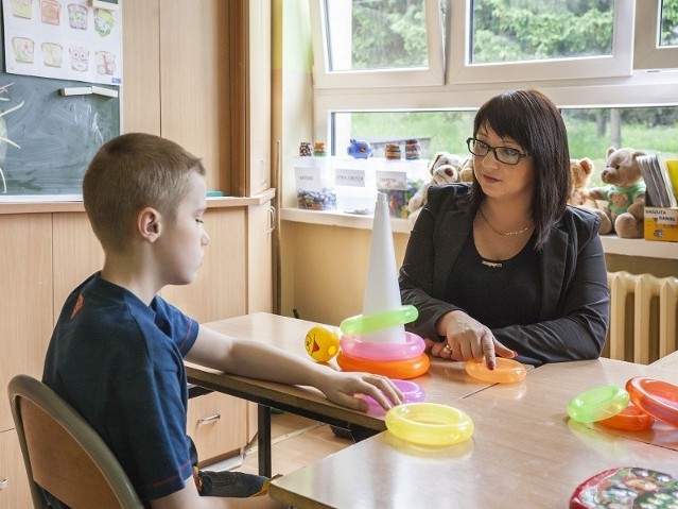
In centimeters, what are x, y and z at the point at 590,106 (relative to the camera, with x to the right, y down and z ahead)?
(89, -52, 279)

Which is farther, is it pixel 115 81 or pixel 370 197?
pixel 370 197

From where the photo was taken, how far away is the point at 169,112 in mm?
2918

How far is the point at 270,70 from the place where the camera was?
3401mm

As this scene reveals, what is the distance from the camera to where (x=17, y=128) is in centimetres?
245

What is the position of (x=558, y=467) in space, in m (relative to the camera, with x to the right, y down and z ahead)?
(0.32, 0.31, 1.14)

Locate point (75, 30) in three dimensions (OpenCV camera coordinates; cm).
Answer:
(-86, -73, 258)

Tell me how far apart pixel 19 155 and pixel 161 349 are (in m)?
1.55

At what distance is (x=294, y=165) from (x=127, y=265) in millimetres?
2340

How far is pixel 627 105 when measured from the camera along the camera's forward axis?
8.88 ft

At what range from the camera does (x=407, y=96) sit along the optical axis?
10.9ft

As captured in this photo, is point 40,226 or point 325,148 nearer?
point 40,226

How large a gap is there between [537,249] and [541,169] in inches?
8.0

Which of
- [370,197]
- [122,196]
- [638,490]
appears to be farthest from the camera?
[370,197]

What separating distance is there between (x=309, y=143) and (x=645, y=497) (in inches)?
105

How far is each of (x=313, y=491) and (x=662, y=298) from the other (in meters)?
1.73

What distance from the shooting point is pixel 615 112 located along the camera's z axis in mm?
2767

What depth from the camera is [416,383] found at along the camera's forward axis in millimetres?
1559

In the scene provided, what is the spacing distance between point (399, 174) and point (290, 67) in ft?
2.40

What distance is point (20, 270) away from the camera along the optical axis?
2.39 m

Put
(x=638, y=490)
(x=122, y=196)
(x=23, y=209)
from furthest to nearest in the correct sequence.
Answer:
(x=23, y=209), (x=122, y=196), (x=638, y=490)

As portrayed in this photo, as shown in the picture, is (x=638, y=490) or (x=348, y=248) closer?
(x=638, y=490)

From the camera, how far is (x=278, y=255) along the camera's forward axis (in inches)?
135
